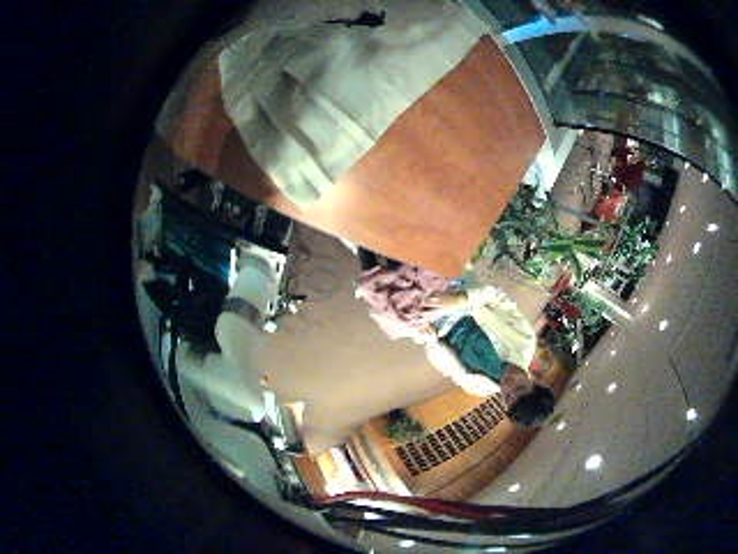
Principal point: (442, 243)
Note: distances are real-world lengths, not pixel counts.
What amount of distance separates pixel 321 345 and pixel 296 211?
1654mm

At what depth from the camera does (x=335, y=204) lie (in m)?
0.28

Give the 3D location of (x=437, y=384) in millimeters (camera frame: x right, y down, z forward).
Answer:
(-121, 3086, 3146)

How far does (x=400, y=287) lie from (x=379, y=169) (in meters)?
0.44

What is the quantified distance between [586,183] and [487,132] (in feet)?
12.02

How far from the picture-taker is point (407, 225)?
38.6cm

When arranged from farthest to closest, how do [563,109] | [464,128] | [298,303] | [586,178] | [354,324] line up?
[586,178] → [354,324] → [298,303] → [563,109] → [464,128]

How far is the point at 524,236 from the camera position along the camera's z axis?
972mm

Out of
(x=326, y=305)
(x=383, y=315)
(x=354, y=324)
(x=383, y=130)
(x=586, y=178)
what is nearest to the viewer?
(x=383, y=130)

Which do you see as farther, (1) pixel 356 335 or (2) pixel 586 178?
(2) pixel 586 178

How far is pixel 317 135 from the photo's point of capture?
8.47 inches

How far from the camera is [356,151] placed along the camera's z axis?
0.26 meters

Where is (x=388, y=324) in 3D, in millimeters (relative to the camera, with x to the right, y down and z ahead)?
(-224, 334, 662)

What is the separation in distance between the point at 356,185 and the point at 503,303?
73.9 cm

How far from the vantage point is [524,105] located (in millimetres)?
395

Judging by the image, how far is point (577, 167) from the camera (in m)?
2.36

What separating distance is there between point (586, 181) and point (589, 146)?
76.8 cm

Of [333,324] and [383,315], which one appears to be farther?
[333,324]

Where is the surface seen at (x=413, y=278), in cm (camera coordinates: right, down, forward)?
(-10.6, 12.7, 62.9)

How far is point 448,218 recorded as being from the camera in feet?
1.44

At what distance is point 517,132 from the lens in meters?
0.43

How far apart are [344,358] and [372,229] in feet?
6.25

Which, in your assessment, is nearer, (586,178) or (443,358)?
(443,358)
